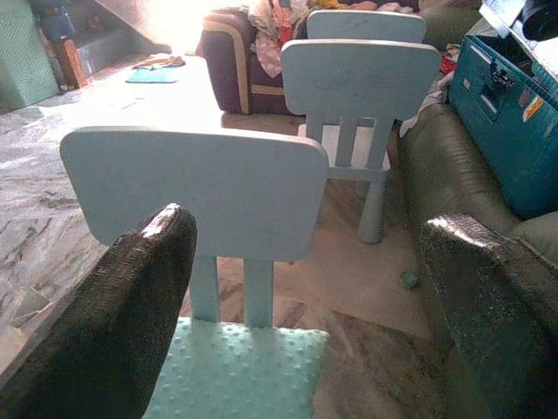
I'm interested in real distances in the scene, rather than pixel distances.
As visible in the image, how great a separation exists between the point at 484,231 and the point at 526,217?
2.048 ft

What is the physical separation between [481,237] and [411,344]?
3.139ft

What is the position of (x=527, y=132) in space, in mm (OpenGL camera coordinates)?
(422, 130, -608)

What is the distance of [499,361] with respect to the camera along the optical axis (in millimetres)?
72

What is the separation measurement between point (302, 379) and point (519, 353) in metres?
0.466

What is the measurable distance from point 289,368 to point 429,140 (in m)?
0.724

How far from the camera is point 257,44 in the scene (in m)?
1.767

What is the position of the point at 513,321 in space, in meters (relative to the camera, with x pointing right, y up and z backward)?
(0.043, -0.021, -0.066)

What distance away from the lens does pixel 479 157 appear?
2.566 ft

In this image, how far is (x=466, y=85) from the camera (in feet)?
2.981

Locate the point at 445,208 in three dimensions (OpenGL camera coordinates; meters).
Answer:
(0.348, 0.000, -0.757)

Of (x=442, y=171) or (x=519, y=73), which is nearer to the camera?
(x=519, y=73)

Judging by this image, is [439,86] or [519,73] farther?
[439,86]

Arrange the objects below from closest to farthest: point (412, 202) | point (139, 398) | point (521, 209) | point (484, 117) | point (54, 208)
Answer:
point (139, 398) → point (521, 209) → point (484, 117) → point (412, 202) → point (54, 208)

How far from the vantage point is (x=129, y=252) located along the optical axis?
7.0cm

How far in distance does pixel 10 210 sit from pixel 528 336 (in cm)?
166.4

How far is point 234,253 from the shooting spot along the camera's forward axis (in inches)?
20.93

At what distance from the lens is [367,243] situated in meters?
1.198

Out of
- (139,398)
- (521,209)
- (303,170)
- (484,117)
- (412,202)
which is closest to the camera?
(139,398)

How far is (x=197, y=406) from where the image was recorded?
17.86 inches

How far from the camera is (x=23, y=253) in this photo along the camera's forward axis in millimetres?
1165

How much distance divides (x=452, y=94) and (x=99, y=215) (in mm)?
948

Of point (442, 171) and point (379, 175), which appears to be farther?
point (379, 175)
